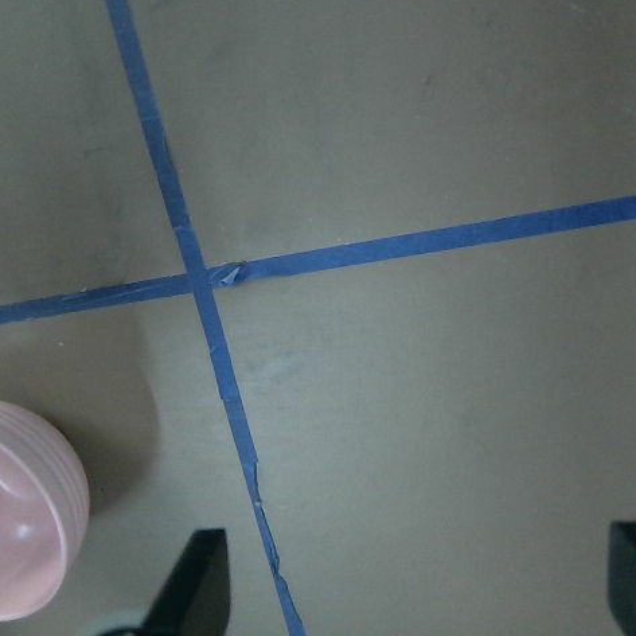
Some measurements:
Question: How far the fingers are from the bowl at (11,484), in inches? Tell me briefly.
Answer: My estimate: 11.5 inches.

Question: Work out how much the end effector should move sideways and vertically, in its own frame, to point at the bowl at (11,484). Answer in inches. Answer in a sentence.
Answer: It's 8.5 inches left and 2.3 inches down in the gripper's frame.

